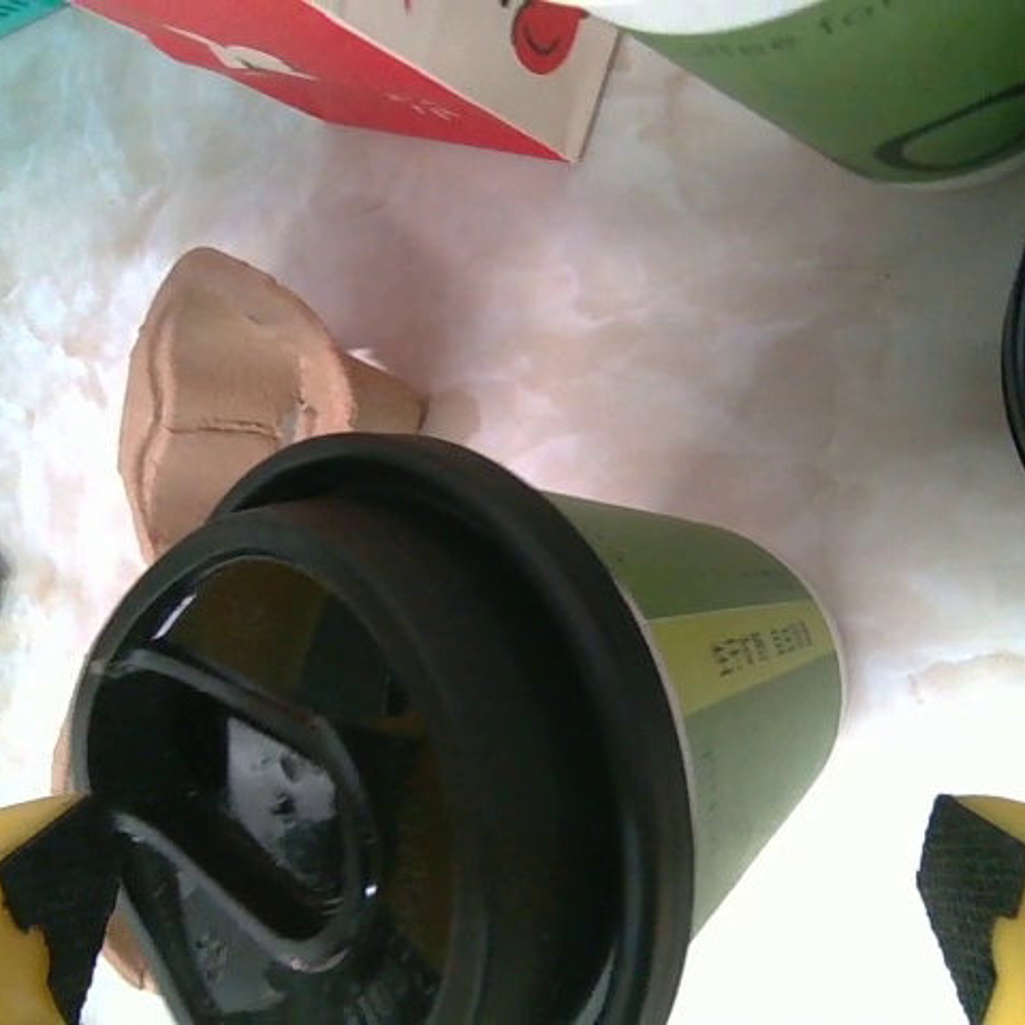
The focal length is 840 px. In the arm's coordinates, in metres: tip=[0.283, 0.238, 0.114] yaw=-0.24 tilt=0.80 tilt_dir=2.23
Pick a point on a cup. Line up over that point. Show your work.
Cup: pixel (729, 663)
Going straight down, the gripper lands at: (520, 839)
Offset right in the image ≈ 0.009 m
Offset up in the image ≈ 0.015 m
Image right, in the arm's axes = (cos(yaw), sin(yaw)) = (cos(-0.24), sin(-0.24)) = (0.971, -0.238)
Image up, in the arm's axes = (-sin(yaw), cos(yaw)) = (0.238, 0.971)
Move = offset right * image right + offset up * image up = 0.009 * (0.971, -0.238) + 0.015 * (0.238, 0.971) = (0.012, 0.012) m
Goal = tip + move = (0.283, 0.238) + (0.012, 0.012) = (0.295, 0.250) m
Length of the move = sqrt(0.012^2 + 0.012^2) = 0.017 m
Lined up to begin with (within 0.02 m)? 0.017 < 0.02, so yes
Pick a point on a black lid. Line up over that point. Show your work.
Black lid: pixel (366, 769)
Going straight down, the gripper lands at: (520, 839)
Offset right in the image ≈ -0.007 m
Offset up in the image ≈ 0.009 m
Image right, in the arm's axes = (cos(yaw), sin(yaw)) = (cos(-0.24), sin(-0.24)) = (0.971, -0.238)
Image up, in the arm's axes = (-sin(yaw), cos(yaw)) = (0.238, 0.971)
Move = offset right * image right + offset up * image up = -0.007 * (0.971, -0.238) + 0.009 * (0.238, 0.971) = (-0.005, 0.010) m
Goal = tip + move = (0.283, 0.238) + (-0.005, 0.010) = (0.278, 0.248) m
Length of the move = sqrt((-0.005)^2 + 0.010^2) = 0.011 m
Lined up to begin with (within 0.02 m)? 0.011 < 0.02, so yes
